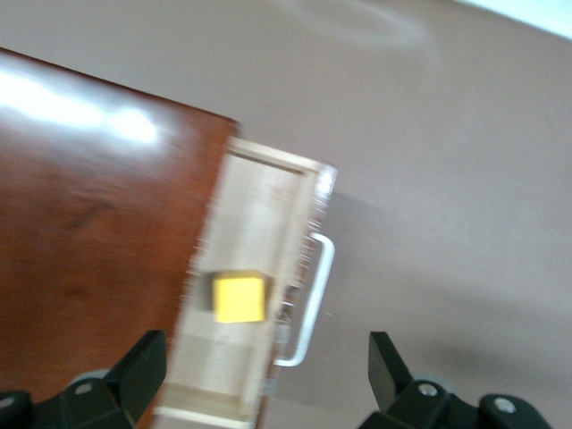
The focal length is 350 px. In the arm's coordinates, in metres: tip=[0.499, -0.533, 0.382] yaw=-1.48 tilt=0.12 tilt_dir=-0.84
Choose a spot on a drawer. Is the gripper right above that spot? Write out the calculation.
Drawer: pixel (258, 258)
Spot straight below the gripper: (260, 264)
Offset right in the image ~ -0.002 m
Offset up in the image ~ 0.008 m
Image right, in the arm's axes = (cos(yaw), sin(yaw)) = (cos(-1.48), sin(-1.48)) = (0.091, -0.996)
Image up, in the arm's axes = (-sin(yaw), cos(yaw)) = (0.996, 0.091)
Move = offset right * image right + offset up * image up = -0.002 * (0.091, -0.996) + 0.008 * (0.996, 0.091) = (0.008, 0.003) m
Target = tip + move = (0.499, -0.533) + (0.008, 0.003) = (0.507, -0.530) m
Distance to move = sqrt(0.008**2 + 0.003**2) = 0.009 m
Lined up (within 0.02 m)? 0.009 < 0.02, so yes
